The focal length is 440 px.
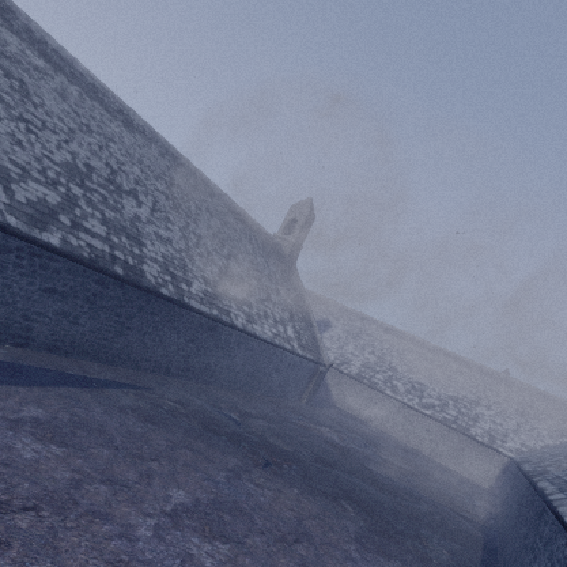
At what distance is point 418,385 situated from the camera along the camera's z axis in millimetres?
35581

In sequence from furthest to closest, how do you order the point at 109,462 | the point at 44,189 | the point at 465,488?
the point at 465,488, the point at 44,189, the point at 109,462

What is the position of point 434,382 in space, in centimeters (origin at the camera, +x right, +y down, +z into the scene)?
(1309, 869, 3598)

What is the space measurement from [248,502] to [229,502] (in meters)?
0.57

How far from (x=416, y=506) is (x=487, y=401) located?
74.5ft

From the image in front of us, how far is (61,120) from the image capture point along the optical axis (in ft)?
50.2

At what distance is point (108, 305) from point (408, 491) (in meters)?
13.3

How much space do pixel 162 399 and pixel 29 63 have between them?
11.4m

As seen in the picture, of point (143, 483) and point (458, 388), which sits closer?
point (143, 483)

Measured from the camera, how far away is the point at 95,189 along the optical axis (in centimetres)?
1491

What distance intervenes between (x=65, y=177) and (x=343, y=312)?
1350 inches

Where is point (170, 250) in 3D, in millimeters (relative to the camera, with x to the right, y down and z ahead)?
(-4232, -1111, 17224)

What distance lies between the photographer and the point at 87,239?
13.3 metres

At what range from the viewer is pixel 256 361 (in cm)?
2185

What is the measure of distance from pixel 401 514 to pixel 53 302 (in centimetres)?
1219

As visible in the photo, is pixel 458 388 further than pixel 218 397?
Yes

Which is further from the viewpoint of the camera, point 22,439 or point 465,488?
point 465,488

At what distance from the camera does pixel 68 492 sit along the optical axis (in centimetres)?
633

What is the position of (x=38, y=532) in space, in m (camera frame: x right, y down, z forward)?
(-2.99, 3.07, 5.22)

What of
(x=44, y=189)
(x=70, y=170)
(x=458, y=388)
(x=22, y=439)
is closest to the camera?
(x=22, y=439)

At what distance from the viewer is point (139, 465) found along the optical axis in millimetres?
8239

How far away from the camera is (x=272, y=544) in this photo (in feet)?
24.2

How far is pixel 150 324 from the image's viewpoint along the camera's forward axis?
51.1ft
